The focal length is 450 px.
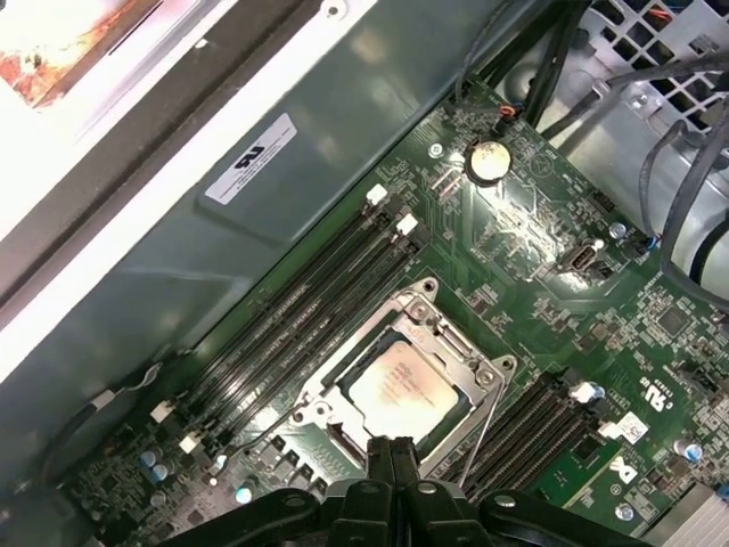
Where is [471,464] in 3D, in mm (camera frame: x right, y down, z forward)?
(54, 92, 223)

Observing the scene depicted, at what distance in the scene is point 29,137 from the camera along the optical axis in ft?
0.847

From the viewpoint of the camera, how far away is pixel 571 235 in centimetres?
22.9

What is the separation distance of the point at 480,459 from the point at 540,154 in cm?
15.7

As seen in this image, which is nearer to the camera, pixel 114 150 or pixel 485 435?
pixel 114 150

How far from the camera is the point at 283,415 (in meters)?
0.230

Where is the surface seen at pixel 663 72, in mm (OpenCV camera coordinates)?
(148, -101, 220)

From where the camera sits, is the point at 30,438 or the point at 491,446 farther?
the point at 491,446

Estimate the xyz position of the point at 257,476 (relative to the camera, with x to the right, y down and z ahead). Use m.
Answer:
(-0.053, 0.101, 0.229)

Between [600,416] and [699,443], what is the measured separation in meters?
0.062

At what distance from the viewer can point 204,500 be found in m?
0.230

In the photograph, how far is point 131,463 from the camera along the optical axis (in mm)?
232

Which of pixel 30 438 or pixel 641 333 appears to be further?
pixel 641 333

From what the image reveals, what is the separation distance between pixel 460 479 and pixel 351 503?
0.464 feet

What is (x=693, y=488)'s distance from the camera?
0.726 ft

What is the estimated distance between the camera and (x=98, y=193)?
0.082m

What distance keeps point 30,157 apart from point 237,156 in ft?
0.717

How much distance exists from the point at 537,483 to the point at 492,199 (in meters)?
0.141

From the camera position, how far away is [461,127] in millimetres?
233

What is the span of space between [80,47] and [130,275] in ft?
0.699

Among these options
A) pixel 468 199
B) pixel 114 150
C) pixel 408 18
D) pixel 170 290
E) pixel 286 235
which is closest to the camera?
pixel 114 150

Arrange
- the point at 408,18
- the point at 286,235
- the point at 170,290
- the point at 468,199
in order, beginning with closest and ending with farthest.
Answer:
the point at 408,18, the point at 170,290, the point at 286,235, the point at 468,199

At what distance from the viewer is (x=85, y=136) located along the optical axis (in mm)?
258
